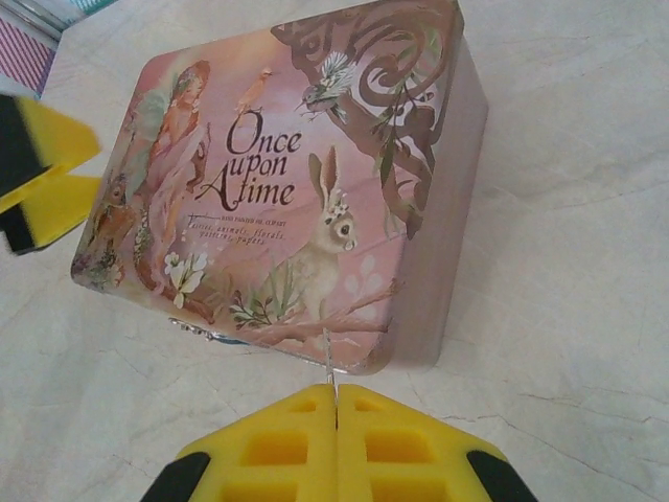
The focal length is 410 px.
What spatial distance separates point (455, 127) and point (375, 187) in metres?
0.06

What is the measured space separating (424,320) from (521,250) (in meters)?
0.07

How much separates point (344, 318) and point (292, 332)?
26 millimetres

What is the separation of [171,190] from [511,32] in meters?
0.23

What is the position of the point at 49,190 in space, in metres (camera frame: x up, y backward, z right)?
(0.044, -0.294, -0.202)

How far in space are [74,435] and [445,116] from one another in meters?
0.42

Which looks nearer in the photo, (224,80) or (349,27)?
(349,27)

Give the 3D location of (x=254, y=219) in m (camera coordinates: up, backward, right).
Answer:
(0.017, -0.209, -0.038)

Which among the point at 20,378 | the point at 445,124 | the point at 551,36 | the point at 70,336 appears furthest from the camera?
the point at 20,378

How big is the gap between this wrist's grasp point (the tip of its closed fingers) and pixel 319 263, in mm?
93

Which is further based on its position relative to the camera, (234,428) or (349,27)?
(349,27)

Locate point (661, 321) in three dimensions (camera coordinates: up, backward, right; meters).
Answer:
(-0.031, -0.182, 0.148)

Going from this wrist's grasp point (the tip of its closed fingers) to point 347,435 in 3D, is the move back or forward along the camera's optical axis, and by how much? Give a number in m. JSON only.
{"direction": "back", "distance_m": 0.024}

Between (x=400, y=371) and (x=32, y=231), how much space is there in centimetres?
26.9

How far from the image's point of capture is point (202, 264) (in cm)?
22.1

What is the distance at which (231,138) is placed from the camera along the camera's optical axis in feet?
0.77

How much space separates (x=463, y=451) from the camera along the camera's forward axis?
0.209ft

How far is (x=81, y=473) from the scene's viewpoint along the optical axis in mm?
360

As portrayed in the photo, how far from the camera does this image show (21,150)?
187 mm

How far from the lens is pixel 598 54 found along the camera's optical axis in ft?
0.74

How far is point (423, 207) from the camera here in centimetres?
17.4

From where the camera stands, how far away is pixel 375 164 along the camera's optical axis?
178 millimetres

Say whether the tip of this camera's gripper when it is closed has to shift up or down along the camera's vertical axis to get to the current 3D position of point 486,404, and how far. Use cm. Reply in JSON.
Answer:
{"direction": "down", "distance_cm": 4.3}

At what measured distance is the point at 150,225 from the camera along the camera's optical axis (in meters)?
0.26

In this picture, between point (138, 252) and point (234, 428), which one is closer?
point (234, 428)

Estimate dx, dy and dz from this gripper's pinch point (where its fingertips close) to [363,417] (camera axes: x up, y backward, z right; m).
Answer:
(0.005, 0.018, 0.005)

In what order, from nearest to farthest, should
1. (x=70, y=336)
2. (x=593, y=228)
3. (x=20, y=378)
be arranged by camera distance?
(x=593, y=228) < (x=70, y=336) < (x=20, y=378)
